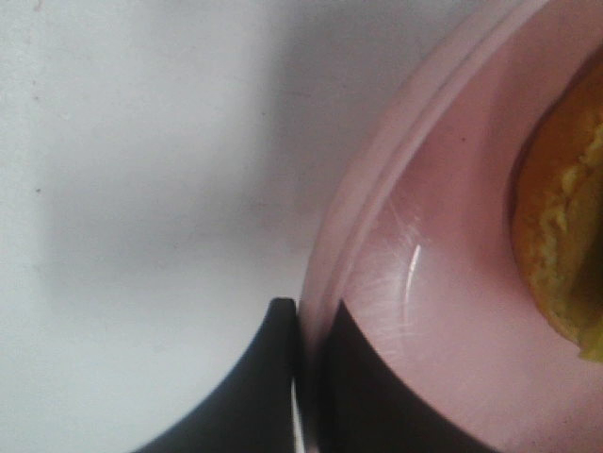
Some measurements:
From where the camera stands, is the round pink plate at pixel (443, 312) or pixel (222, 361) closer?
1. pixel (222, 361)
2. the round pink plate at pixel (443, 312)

2

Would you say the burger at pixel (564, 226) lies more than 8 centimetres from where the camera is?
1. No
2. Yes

2

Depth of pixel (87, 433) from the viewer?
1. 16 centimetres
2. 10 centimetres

1

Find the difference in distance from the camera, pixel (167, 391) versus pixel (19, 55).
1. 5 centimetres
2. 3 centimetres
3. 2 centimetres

1

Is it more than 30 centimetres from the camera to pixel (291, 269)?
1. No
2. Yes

1

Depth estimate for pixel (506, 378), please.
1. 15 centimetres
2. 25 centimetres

1

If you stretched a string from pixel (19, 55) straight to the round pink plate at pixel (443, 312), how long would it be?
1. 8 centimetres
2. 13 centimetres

2

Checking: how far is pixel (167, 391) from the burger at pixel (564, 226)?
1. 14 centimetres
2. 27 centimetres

1

